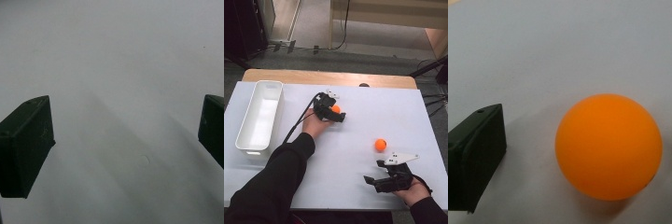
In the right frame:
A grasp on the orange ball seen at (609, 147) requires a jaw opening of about 3.8 cm.
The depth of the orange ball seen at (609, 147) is 6.7 cm.
